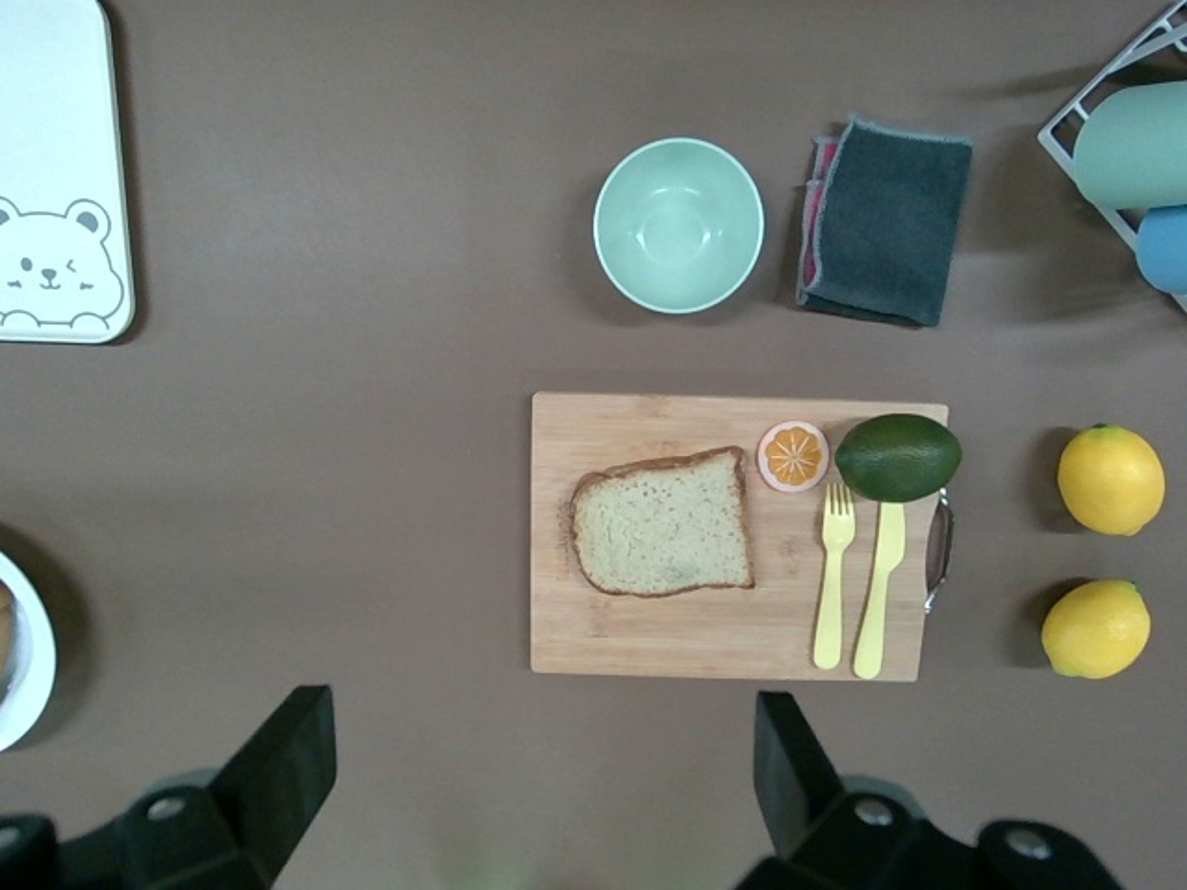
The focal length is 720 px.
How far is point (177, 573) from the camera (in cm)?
61.2
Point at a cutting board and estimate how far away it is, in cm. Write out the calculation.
Location: (727, 635)
Edge pixels: (732, 676), (740, 398)
Size in the image = √((740 - 732)² + (676 - 398)²) = 278 px
Actual size ≈ 23.6 cm
Distance = focal length · actual size / size in the image = 720 · 23.6 / 278 = 61.1 cm
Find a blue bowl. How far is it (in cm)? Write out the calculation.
Location: (677, 214)
Edge pixels: (678, 138), (678, 312)
Size in the image = 312 - 138 = 174 px
Actual size ≈ 12.0 cm
Distance = focal length · actual size / size in the image = 720 · 12.0 / 174 = 49.7 cm
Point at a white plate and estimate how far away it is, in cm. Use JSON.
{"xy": [26, 677], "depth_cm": 60.5}
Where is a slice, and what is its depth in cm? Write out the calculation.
Location: (657, 529)
Edge pixels: (571, 534), (744, 516)
Size in the image = √((744 - 571)² + (534 - 516)²) = 174 px
Actual size ≈ 13.9 cm
Distance = focal length · actual size / size in the image = 720 · 13.9 / 174 = 57.5 cm
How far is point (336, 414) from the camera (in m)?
0.586
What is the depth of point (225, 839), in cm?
10.5
